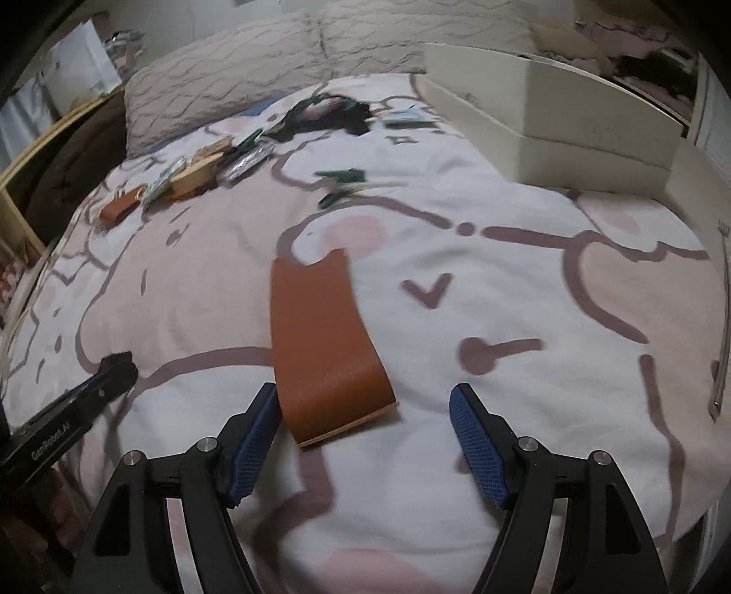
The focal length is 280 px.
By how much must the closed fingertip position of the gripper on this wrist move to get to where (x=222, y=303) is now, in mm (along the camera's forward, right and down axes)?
(31, -93, -43)

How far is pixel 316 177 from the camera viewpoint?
0.237 m

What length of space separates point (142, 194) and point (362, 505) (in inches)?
19.73

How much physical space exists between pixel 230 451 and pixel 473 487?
0.085m

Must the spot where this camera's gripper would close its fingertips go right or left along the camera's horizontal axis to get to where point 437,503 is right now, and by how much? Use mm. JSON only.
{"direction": "right", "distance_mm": 24}

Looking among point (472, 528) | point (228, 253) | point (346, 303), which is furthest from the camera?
point (228, 253)

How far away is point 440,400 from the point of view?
11.1 cm

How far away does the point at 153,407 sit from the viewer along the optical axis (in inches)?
4.82

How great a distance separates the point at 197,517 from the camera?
0.144 ft

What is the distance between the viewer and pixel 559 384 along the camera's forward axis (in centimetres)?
10.1

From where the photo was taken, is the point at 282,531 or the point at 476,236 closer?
the point at 282,531

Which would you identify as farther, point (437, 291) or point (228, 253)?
point (228, 253)

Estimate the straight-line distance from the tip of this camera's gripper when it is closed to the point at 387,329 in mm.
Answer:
31

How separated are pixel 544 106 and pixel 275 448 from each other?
0.281 metres

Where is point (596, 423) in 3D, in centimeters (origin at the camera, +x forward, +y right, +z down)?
(8.5, 9.8, 4.7)

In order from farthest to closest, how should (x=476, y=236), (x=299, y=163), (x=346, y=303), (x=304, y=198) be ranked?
(x=299, y=163), (x=304, y=198), (x=476, y=236), (x=346, y=303)

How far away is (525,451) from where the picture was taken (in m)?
0.067

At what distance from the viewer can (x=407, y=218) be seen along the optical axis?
180mm

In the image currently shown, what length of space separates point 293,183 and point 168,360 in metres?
0.187

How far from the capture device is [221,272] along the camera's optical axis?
17.8 centimetres

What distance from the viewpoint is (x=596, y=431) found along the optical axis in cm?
8.3

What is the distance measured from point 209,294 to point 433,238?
5.93 inches

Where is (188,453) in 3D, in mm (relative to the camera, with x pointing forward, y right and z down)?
(64, -54, 41)

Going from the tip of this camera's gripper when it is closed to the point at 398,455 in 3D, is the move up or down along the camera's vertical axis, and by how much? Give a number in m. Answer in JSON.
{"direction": "down", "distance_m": 0.018}

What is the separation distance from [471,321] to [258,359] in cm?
10.8

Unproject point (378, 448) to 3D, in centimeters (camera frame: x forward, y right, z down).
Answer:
(10.3, 0.4, 5.3)

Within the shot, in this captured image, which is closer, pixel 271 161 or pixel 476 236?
pixel 476 236
